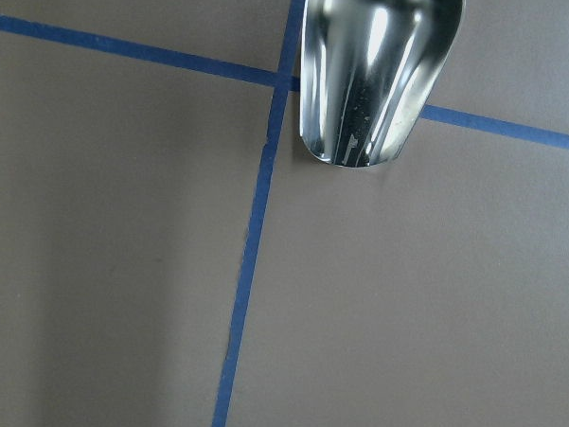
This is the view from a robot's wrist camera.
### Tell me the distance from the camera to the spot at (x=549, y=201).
Roughly 32.7 centimetres

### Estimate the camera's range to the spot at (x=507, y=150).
Roughly 32.2 centimetres

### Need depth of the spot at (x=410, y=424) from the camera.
Roughly 33.4 centimetres

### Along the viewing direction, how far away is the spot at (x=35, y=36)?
Roughly 29.2 centimetres

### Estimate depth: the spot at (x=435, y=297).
Roughly 32.7 centimetres

